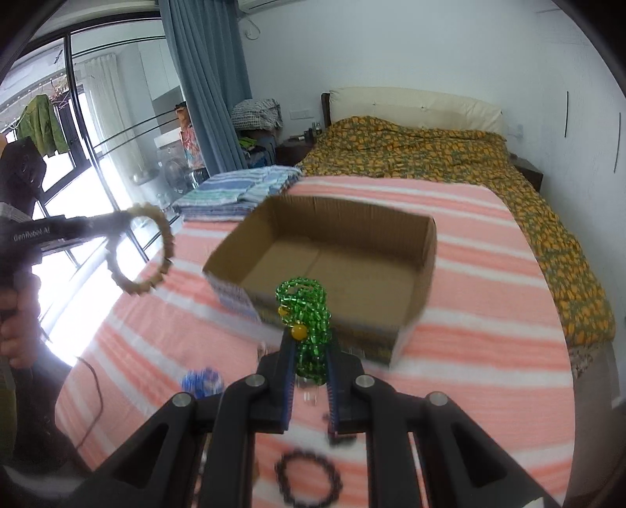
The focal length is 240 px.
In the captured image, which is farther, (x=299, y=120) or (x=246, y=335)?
(x=299, y=120)

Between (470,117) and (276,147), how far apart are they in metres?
1.89

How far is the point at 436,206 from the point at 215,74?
6.405 ft

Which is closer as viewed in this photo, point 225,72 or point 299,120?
point 225,72

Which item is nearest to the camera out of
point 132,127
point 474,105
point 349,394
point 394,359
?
point 349,394

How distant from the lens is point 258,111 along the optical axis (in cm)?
186.1

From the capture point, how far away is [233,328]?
0.35 m

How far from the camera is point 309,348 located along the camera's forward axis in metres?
0.11

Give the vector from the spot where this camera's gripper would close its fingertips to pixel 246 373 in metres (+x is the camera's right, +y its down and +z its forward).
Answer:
(-0.086, 0.102, 0.165)

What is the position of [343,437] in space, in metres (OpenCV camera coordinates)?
(0.038, 0.186, 0.218)

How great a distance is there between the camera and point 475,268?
0.35 m

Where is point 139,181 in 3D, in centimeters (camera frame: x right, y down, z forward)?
(-205.2, -106.9, 222.0)

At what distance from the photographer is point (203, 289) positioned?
422 mm

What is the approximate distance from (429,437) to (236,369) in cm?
29.3

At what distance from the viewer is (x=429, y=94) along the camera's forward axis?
145.4cm

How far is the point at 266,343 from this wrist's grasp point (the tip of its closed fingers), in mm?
216

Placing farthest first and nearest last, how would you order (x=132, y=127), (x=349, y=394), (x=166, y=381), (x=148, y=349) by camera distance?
(x=132, y=127) → (x=148, y=349) → (x=166, y=381) → (x=349, y=394)

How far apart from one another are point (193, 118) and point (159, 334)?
66.07 inches

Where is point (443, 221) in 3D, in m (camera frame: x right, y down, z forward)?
(0.292, -0.106, 0.462)

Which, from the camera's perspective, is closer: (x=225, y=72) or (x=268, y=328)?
(x=268, y=328)

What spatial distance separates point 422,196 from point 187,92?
5.693 ft

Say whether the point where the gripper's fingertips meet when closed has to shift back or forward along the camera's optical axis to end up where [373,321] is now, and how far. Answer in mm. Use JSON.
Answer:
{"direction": "forward", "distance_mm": 187}

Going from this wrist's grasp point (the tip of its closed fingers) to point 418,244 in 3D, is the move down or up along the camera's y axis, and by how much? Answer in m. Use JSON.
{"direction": "up", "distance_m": 0.076}

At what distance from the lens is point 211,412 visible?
0.213 feet

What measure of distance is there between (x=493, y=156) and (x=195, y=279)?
2.11 m

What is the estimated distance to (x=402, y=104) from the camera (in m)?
1.58

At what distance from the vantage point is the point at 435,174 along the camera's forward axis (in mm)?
1270
